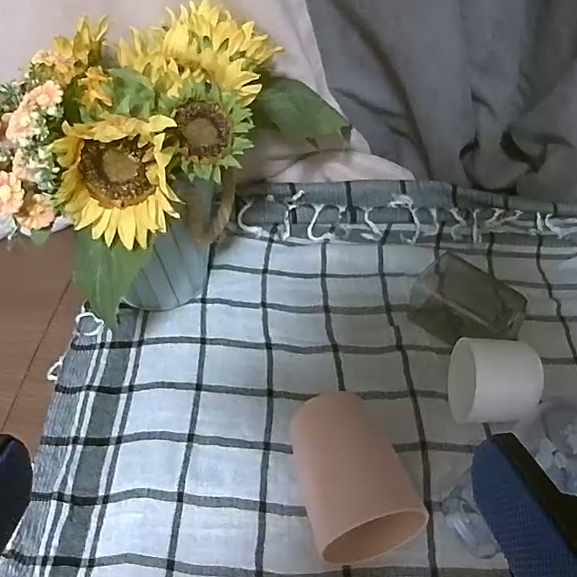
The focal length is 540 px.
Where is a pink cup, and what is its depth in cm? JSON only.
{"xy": [361, 498], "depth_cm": 30.6}
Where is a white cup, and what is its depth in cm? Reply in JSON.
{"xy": [492, 376], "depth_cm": 37.8}
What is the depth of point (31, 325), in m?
0.547
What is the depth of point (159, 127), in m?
0.329
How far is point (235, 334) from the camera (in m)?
0.512
